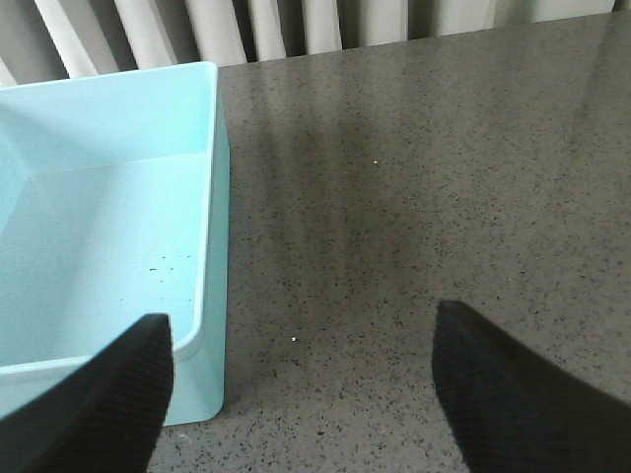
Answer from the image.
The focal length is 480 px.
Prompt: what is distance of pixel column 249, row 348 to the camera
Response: ~14.0 inches.

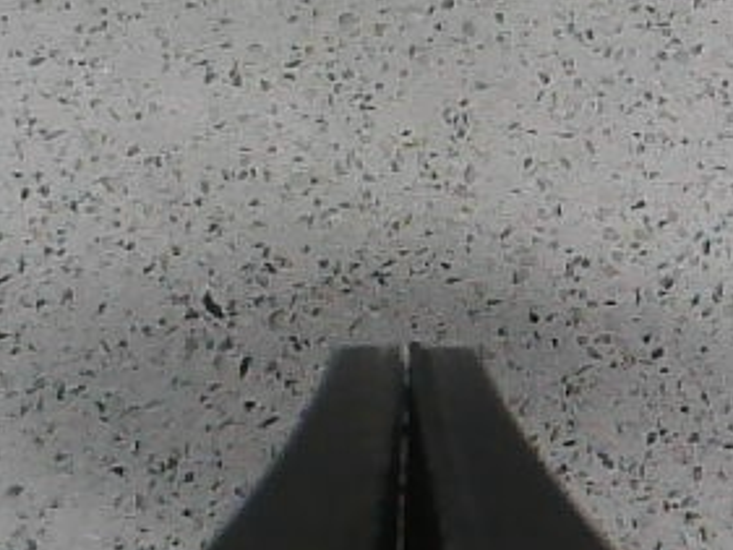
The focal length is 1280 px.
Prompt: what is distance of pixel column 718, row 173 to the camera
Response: ~10.2 inches.

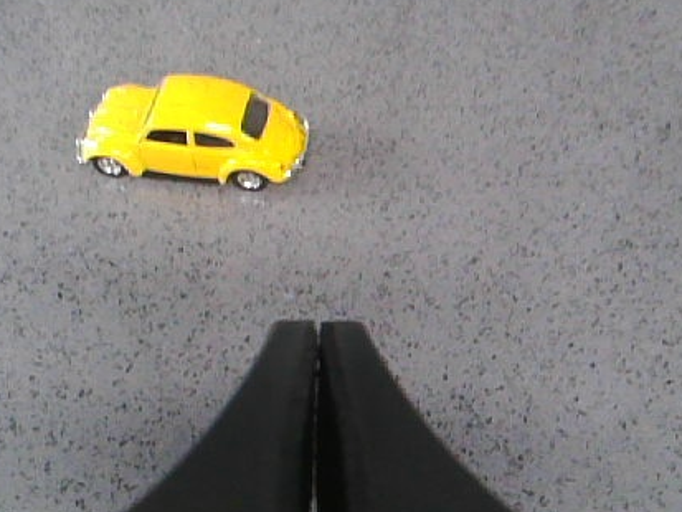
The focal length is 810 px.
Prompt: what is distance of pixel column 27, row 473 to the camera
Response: ~12.3 inches.

